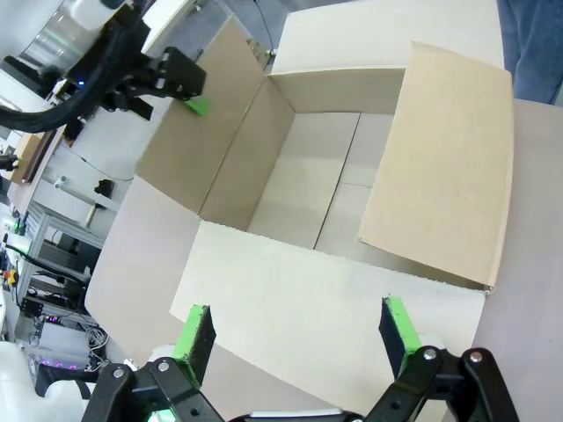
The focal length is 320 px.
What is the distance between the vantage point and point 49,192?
11.102ft

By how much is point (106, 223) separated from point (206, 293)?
2620 mm

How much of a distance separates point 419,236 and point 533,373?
219mm

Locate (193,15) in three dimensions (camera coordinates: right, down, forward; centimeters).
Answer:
(-114.8, -264.4, 343.8)

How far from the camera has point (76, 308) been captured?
1.81m

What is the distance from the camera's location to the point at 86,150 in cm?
355.1

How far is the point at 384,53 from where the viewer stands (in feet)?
1.19

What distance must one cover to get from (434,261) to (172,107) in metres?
0.31

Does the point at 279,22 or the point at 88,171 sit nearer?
the point at 279,22

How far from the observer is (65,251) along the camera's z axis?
216.7 cm

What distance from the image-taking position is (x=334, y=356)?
0.27 metres

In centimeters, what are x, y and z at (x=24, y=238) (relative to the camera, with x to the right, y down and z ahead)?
(-155.4, 11.6, 147.1)

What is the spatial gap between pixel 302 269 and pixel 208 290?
4.96 inches

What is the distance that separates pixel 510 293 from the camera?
11.13 inches

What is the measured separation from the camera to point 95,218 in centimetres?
268.1

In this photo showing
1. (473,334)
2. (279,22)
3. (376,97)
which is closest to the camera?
(473,334)

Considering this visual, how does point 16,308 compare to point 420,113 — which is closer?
point 420,113

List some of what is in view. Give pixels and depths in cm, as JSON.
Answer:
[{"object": "box", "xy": [307, 185], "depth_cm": 47.2}]
